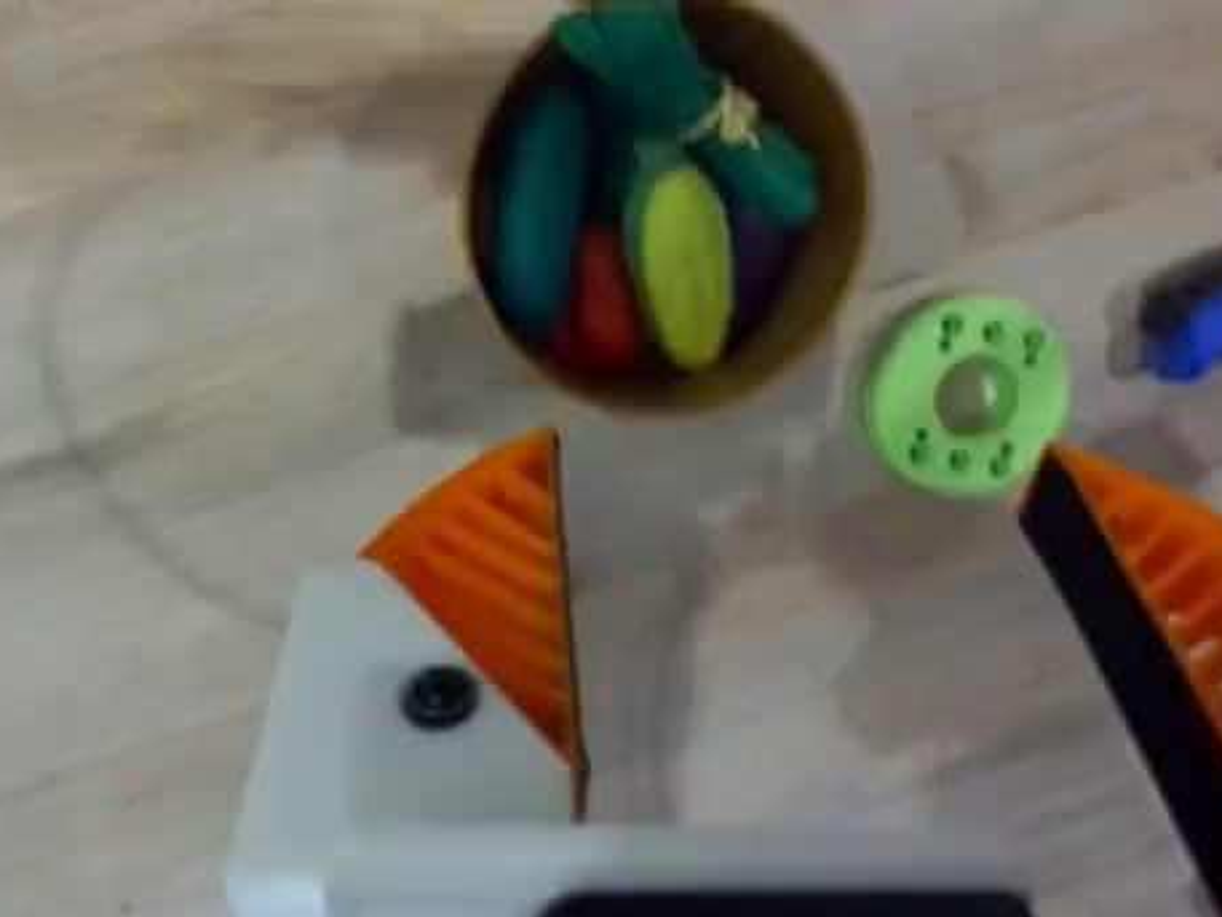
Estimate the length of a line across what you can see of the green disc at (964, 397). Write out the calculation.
Real size ≈ 9.4 cm
Edge pixels: (905, 477), (1031, 308)
Apparent size = √((1031 − 905)² + (477 − 308)²) = 211 px
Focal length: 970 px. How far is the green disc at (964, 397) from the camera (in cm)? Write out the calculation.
Distance from the camera = focal length × real size ÷ apparent size = 970 × 9.4 ÷ 211 = 43.2 cm
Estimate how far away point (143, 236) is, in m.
0.409
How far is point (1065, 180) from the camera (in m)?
0.443
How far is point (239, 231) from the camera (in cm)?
41.2
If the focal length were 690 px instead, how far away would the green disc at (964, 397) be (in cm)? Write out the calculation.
Distance from the camera = focal length × real size ÷ apparent size = 690 × 9.4 ÷ 211 = 30.7 cm
